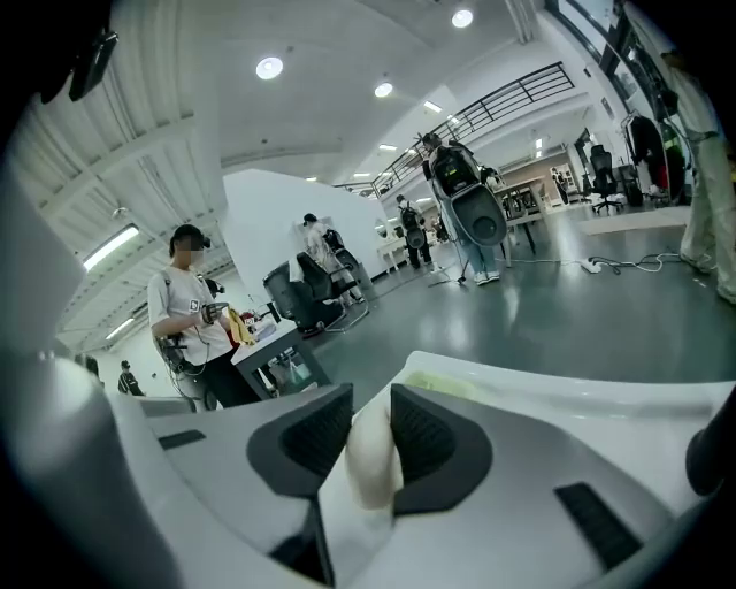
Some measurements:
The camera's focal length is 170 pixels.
- If I'm looking through this camera, how far away is pixel [254, 346]?
- ~2.8 ft.
- Please report the distance between the lens and pixel [421, 289].
- ~7.2 ft.
- What's the distance to pixel [335, 306] from the camera position?
- ~8.3 ft.
- Who's closer to the camera, pixel [451, 328] or pixel [307, 151]?
- Pixel [451, 328].
- Looking at this photo, what's the depth of pixel [507, 351]?
- ~2.3 ft.
- Report the depth value at pixel [475, 250].
- ~4.7 ft.
- What's the distance between pixel [507, 351] and pixel [475, 250]?
- ~3.4 ft.
